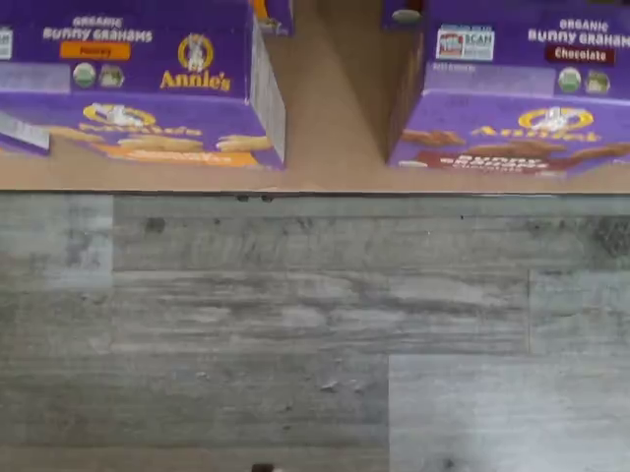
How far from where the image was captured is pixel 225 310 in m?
0.53

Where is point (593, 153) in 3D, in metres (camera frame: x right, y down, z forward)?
(0.162, -0.056, 0.359)

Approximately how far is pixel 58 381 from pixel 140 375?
7.4 centimetres

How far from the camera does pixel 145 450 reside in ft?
1.75

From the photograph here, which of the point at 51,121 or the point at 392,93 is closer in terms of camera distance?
the point at 51,121

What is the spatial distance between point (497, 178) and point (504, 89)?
0.21 meters

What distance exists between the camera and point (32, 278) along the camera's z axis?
53.9cm

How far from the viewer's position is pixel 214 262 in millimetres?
536

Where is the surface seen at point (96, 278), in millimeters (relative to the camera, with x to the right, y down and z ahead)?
(-204, 29, 538)

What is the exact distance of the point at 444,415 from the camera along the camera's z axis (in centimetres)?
52.7

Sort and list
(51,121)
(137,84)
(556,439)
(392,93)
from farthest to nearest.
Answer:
(556,439)
(392,93)
(51,121)
(137,84)

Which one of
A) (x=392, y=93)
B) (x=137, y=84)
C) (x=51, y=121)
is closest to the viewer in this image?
(x=137, y=84)

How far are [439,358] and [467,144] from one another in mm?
237

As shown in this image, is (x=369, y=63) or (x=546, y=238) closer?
(x=369, y=63)

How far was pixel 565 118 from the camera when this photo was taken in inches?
11.39

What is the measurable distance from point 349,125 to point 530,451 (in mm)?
324

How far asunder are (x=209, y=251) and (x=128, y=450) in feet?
0.63

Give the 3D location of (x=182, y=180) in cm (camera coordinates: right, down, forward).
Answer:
(-11.1, -5.2, 46.9)

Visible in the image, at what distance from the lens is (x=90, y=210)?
540 mm

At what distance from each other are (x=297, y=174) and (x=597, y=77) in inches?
9.80

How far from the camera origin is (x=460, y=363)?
0.53 m

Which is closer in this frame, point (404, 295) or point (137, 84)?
point (137, 84)

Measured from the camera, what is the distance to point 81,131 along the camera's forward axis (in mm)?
336
